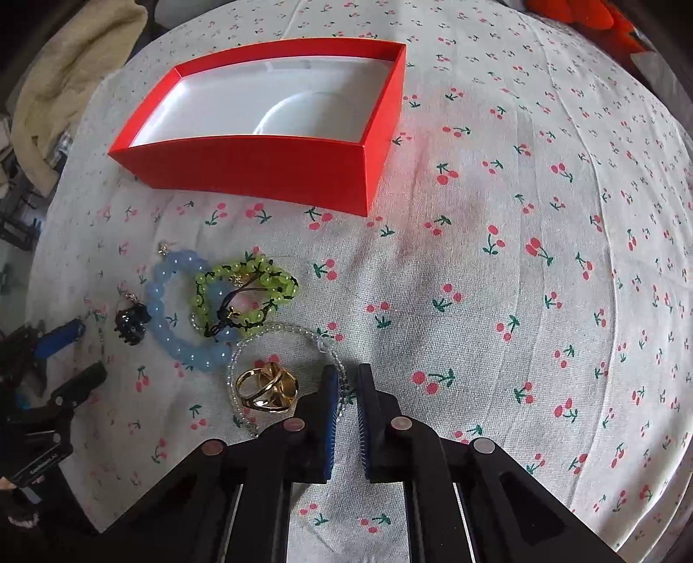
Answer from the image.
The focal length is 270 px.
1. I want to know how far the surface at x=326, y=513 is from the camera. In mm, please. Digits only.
113
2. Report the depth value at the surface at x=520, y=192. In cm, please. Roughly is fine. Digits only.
14
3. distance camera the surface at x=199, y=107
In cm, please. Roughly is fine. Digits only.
14
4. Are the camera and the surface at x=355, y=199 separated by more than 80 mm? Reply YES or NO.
YES
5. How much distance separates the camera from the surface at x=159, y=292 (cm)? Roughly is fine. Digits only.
16
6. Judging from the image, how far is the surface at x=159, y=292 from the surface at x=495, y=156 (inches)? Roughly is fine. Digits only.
10
